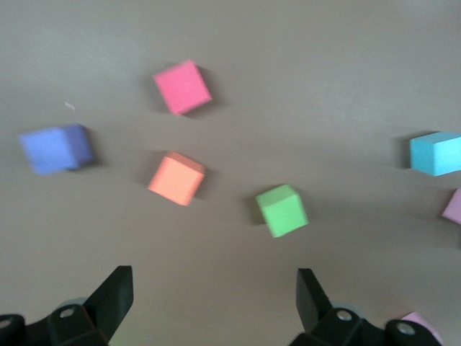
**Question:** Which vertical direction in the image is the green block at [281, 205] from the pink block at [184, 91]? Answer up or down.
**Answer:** down

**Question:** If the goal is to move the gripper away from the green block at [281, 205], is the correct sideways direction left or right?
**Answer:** left

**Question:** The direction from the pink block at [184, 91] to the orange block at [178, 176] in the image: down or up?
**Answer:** down

